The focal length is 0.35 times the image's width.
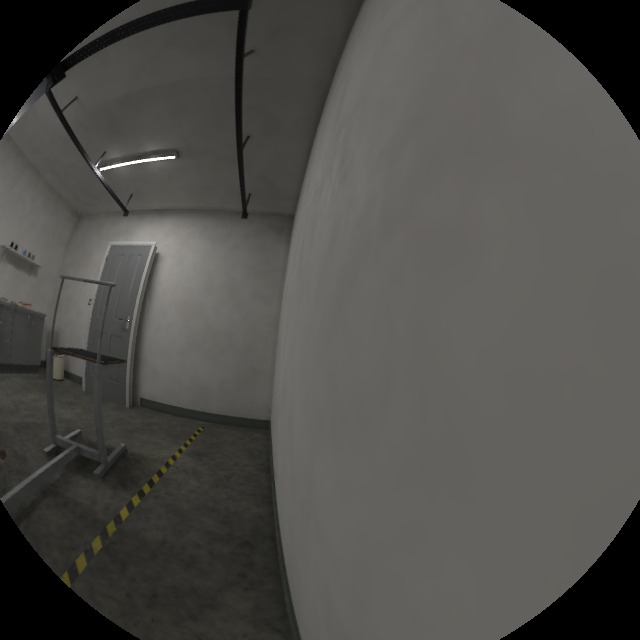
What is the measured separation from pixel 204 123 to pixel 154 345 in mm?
2432

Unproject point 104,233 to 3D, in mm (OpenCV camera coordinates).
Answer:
(-3360, -1349, 2075)

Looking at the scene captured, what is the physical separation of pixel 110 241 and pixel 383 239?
153.48 inches

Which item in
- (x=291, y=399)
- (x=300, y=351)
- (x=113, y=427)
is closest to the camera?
(x=300, y=351)

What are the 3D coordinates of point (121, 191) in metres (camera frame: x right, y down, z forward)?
(-2.732, -1.769, 1.783)

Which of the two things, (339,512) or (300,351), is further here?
(300,351)

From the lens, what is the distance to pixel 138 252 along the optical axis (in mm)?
2063

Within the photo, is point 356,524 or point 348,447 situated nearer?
point 356,524

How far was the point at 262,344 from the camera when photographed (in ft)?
7.982

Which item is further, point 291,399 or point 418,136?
point 291,399

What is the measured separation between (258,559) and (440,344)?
1.058 m

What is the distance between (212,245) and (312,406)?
2766 millimetres

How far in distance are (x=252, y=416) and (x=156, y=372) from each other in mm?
1280

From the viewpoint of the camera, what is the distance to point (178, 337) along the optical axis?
2.211 meters

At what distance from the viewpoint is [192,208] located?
8.084ft

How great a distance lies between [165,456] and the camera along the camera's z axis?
43.91 inches

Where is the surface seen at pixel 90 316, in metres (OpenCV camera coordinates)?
(-2.981, -0.045, 1.756)

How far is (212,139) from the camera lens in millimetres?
1410

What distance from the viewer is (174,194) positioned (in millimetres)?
2116

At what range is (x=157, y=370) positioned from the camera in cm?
208.0

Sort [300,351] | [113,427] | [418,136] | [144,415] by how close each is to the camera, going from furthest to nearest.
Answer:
[144,415]
[113,427]
[300,351]
[418,136]

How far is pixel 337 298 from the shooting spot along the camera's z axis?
0.256 metres

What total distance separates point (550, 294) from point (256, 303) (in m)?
2.589
